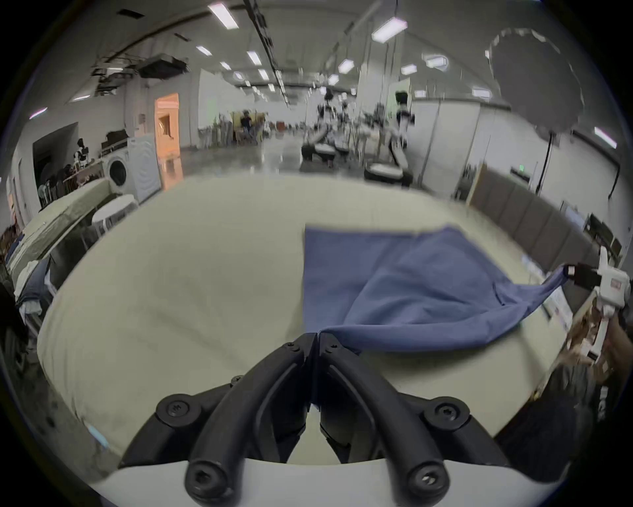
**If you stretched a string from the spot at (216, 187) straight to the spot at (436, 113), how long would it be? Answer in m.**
It comes to 3.88 m.

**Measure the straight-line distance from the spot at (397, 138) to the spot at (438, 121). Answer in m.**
Straight line: 1.33 m.

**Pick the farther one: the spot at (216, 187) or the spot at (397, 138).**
The spot at (397, 138), I'd say.

